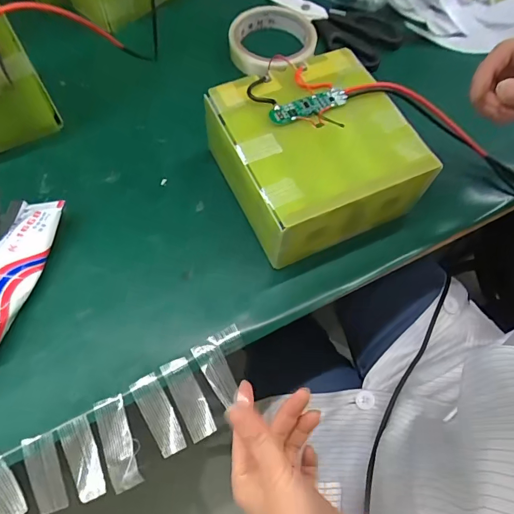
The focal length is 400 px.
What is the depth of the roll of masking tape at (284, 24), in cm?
45.8
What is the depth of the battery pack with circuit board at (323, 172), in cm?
35.0
